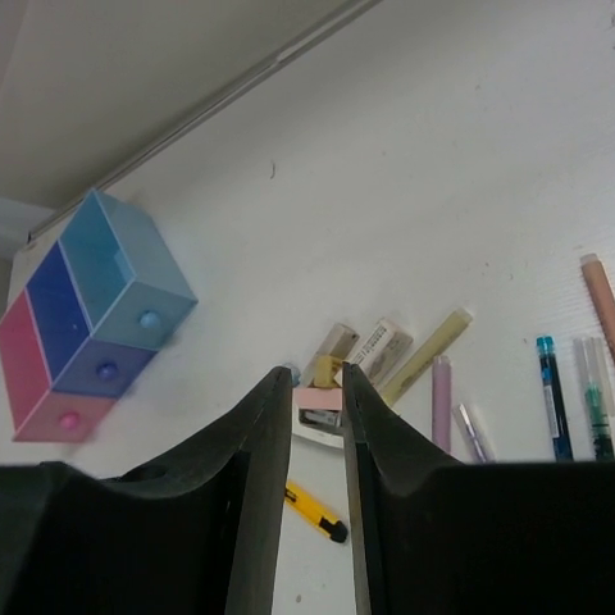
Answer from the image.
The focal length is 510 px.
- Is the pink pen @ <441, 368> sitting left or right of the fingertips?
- That's right.
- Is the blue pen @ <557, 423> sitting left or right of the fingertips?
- That's right.
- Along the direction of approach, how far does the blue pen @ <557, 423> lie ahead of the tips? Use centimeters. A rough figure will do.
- Roughly 5 cm ahead of the tips.
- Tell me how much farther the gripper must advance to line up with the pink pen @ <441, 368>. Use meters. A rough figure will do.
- 0.10 m forward.
